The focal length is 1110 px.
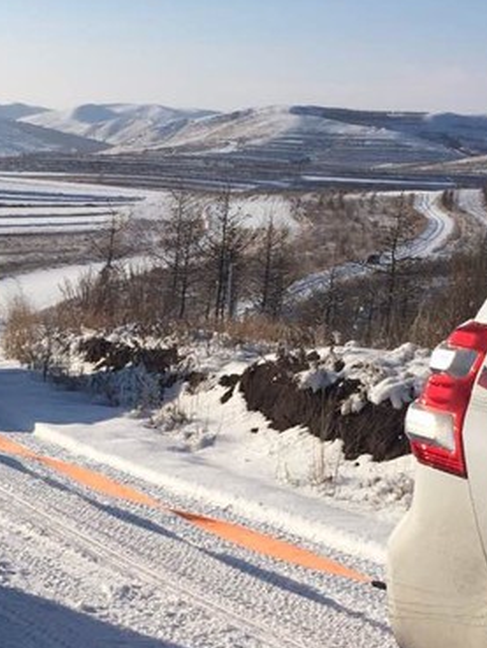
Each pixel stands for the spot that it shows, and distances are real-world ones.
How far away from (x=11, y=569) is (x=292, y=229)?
61381mm

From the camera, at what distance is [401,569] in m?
3.47

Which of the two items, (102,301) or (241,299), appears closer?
(102,301)

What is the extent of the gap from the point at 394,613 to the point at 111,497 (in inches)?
171

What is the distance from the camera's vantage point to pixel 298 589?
5.78 metres

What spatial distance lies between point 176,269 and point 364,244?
87.1 feet

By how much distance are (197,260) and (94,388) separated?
3360 centimetres

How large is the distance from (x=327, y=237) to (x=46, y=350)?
1961 inches

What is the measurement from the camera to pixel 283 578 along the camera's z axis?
595 centimetres

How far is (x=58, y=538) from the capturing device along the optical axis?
21.0 ft

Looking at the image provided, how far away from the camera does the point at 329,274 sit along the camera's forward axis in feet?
167

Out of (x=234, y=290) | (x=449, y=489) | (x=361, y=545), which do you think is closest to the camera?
(x=449, y=489)

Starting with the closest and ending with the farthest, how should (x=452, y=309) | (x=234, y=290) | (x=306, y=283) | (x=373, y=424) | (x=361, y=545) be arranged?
(x=361, y=545)
(x=373, y=424)
(x=452, y=309)
(x=234, y=290)
(x=306, y=283)

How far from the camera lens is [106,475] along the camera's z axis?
8.65 metres

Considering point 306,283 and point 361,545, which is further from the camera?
point 306,283

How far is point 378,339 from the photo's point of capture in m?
13.7

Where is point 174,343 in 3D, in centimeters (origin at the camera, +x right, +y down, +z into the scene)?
(-82, 24, 1329)

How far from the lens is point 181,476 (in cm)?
852

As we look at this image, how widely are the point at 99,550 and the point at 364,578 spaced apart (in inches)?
59.0

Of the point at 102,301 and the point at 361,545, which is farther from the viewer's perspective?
the point at 102,301

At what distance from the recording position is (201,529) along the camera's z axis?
6.89 m

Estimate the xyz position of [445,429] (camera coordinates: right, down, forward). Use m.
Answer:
(0.60, 0.32, 3.35)

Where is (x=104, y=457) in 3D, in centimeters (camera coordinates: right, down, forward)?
(-118, 113, 932)
